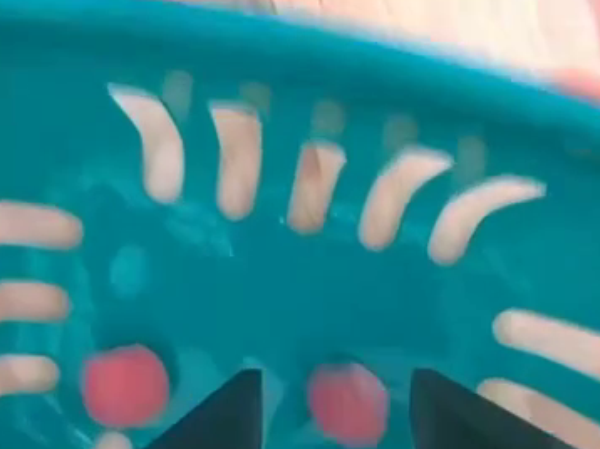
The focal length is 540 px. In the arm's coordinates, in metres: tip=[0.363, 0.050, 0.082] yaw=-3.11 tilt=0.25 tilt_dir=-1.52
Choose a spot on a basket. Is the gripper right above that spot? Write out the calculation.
Basket: at (418, 257)
Spot straight below the gripper: (323, 317)
Gap right in the picture ≈ 0.034 m
Gap up in the picture ≈ 0.022 m
Picture right, in the arm's axes = (cos(yaw), sin(yaw)) = (cos(-3.11), sin(-3.11)) = (-1.000, -0.032)
Picture up, in the arm's axes = (-sin(yaw), cos(yaw)) = (0.032, -1.000)
Move = gap right × picture right + gap up × picture up = 0.034 × (-1.000, -0.032) + 0.022 × (0.032, -1.000) = (-0.033, -0.023) m
Target = tip + move = (0.363, 0.050) + (-0.033, -0.023) = (0.330, 0.027) m
Length of the move = √((-0.033)² + (-0.023)²) = 0.040 m
Lined up (within 0.02 m)? 0.040 ≥ 0.02, so no
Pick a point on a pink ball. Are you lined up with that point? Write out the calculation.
Pink ball: at (123, 376)
Spot straight below the gripper: (323, 317)
Gap right in the picture ≈ -0.072 m
Gap up in the picture ≈ -0.019 m
Picture right, in the arm's axes = (cos(yaw), sin(yaw)) = (cos(-3.11), sin(-3.11)) = (-1.000, -0.032)
Picture up, in the arm's axes = (-sin(yaw), cos(yaw)) = (0.032, -1.000)
Move = gap right × picture right + gap up × picture up = -0.072 × (-1.000, -0.032) + (-0.019) × (0.032, -1.000) = (0.071, 0.021) m
Target = tip + move = (0.363, 0.050) + (0.071, 0.021) = (0.434, 0.071) m
Length of the move = √(0.071² + 0.021²) = 0.074 m
Lined up (within 0.02 m)? 0.074 ≥ 0.02, so no
